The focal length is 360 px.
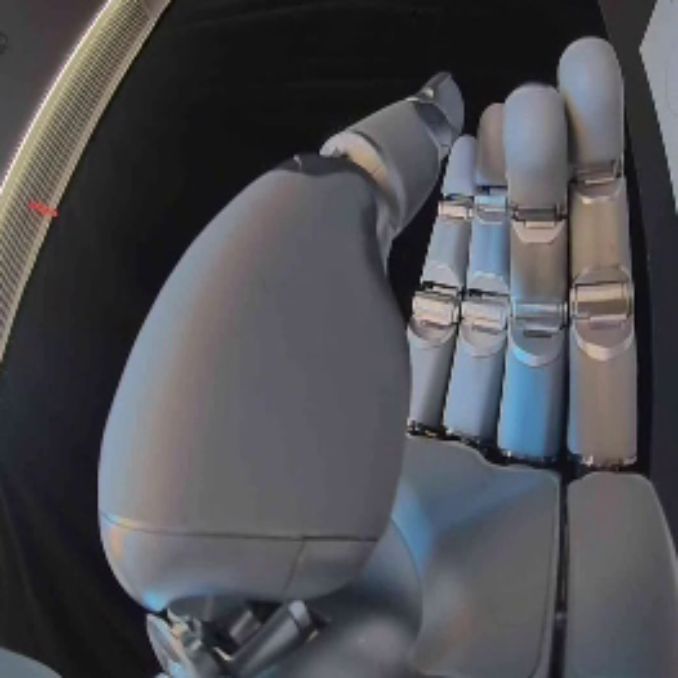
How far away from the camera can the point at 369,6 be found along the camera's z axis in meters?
0.729

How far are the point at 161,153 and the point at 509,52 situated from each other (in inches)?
42.14

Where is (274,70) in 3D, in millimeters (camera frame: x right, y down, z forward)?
(-195, -590, 846)

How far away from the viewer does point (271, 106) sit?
2.749 ft

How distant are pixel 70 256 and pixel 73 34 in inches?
27.81

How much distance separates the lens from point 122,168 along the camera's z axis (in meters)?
1.089

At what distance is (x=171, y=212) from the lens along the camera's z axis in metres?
0.963

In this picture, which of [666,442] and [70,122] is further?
[70,122]

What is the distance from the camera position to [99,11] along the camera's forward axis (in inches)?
37.46

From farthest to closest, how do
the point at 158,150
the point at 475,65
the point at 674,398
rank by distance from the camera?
the point at 158,150
the point at 475,65
the point at 674,398

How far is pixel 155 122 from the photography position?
1.045 m

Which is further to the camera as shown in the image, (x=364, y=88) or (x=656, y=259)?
(x=364, y=88)

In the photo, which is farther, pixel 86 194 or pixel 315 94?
pixel 86 194

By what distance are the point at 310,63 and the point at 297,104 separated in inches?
4.16

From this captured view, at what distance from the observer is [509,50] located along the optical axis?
0.584 m

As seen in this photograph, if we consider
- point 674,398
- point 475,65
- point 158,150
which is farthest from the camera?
point 158,150

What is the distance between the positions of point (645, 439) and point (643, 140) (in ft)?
0.863

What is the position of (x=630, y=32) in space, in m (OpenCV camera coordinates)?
(0.368, -0.285, 0.262)

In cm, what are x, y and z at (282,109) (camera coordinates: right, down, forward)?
(-15.8, -47.3, 82.3)

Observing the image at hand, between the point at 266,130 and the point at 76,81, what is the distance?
0.951 meters

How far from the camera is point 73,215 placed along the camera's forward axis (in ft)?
3.851

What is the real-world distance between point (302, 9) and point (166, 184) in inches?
23.93

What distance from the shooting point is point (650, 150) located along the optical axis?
25.1 centimetres
